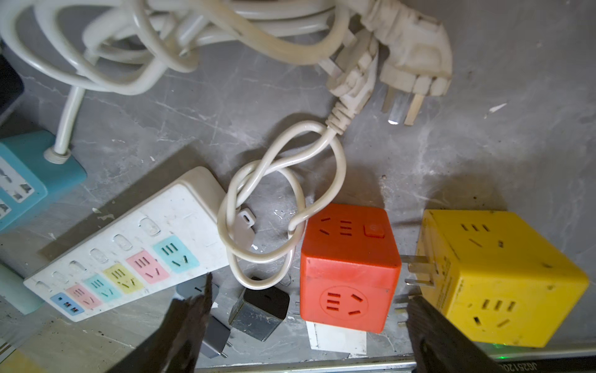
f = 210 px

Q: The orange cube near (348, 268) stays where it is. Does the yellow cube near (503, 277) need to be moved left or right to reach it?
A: left
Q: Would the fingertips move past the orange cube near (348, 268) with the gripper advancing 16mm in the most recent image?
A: no
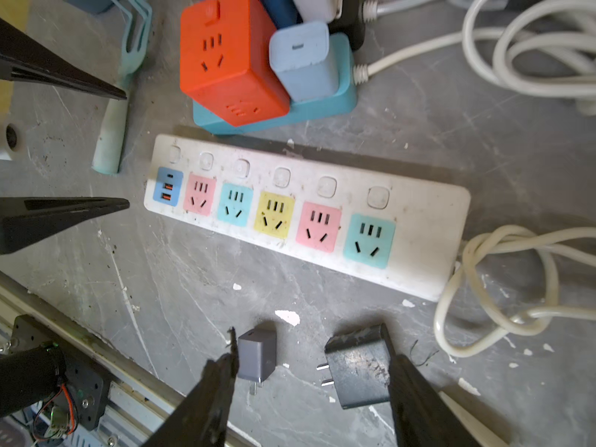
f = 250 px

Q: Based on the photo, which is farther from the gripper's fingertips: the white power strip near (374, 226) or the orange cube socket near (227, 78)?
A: the orange cube socket
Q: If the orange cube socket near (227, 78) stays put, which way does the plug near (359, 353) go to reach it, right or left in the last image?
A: left
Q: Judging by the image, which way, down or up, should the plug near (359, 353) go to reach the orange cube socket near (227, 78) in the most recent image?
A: up
